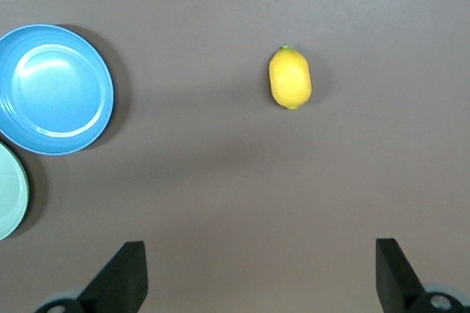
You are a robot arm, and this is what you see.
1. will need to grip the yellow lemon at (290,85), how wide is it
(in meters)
0.054
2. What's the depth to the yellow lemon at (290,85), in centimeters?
54.5
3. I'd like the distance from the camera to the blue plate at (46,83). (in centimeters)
59.3
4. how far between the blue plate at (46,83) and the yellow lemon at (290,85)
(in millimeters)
377
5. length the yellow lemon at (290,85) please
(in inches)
3.6
